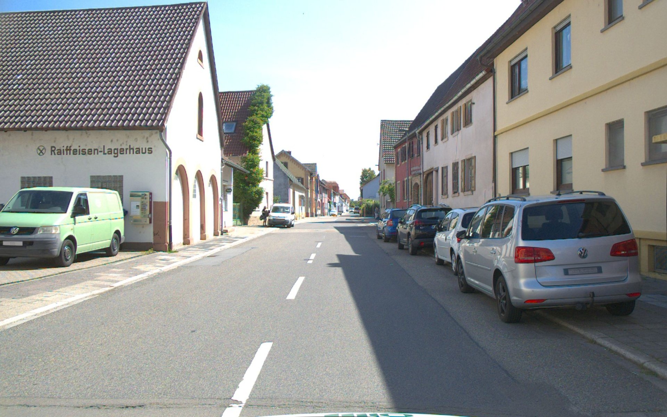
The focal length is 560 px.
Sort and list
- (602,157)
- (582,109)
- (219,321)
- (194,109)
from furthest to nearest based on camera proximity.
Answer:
(194,109) > (582,109) > (602,157) > (219,321)

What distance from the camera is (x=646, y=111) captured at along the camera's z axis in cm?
1124

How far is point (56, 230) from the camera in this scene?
44.1 feet

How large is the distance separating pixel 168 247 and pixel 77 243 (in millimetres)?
4777

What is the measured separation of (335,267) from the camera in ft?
46.0

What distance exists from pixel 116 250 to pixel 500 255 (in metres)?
13.1

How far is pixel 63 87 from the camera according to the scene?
67.5 ft

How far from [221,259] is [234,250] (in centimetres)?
339

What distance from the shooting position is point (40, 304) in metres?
9.09

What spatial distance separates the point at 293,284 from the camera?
36.3 ft

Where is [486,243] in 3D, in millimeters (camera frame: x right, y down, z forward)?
(2243, 549, 8512)

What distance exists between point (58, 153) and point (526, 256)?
17194 mm

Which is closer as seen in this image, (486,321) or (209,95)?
(486,321)

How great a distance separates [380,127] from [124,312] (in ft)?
187

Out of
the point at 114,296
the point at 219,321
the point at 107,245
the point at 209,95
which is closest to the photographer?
the point at 219,321

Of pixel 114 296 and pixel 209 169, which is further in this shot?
pixel 209 169

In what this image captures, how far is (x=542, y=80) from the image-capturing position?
16253 millimetres

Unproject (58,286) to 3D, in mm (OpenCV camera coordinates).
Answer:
(-5516, 1521, 11034)

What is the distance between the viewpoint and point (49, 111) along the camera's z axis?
19008 millimetres

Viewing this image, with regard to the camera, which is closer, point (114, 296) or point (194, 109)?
point (114, 296)

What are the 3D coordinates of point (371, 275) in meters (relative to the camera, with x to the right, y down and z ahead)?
(0.75, 1.52, 12.74)

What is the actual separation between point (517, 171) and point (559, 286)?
12738mm

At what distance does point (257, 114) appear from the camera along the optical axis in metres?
46.4
